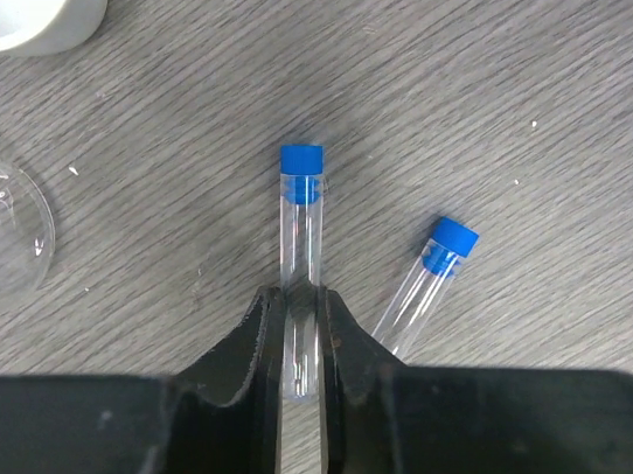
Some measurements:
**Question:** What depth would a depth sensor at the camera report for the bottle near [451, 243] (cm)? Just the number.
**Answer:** 14

